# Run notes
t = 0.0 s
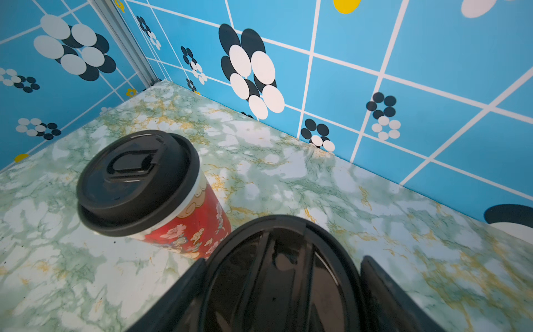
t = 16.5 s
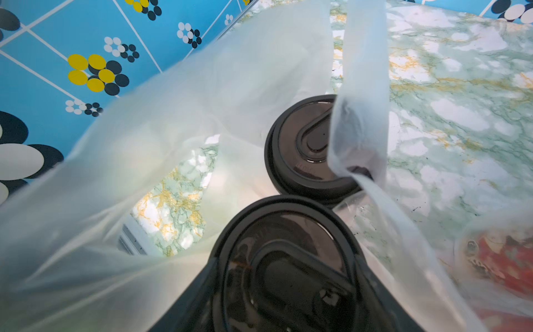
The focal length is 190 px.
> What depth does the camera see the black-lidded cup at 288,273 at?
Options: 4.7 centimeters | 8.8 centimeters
8.8 centimeters
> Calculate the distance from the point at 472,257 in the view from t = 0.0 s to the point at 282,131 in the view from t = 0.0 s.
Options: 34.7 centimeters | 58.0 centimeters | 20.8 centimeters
34.7 centimeters
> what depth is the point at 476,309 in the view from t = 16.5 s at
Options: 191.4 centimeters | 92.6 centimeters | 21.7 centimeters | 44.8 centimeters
21.7 centimeters
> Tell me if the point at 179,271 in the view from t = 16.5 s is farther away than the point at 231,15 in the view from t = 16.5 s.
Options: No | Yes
No
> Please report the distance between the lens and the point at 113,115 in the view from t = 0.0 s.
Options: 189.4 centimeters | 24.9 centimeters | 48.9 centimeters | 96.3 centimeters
48.9 centimeters
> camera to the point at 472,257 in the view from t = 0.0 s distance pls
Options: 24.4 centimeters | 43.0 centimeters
24.4 centimeters
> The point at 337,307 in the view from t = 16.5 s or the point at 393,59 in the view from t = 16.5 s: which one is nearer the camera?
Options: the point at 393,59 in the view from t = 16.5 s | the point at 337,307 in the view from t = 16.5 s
the point at 337,307 in the view from t = 16.5 s
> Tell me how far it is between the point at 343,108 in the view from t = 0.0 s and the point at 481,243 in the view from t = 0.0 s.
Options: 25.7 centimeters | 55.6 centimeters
25.7 centimeters
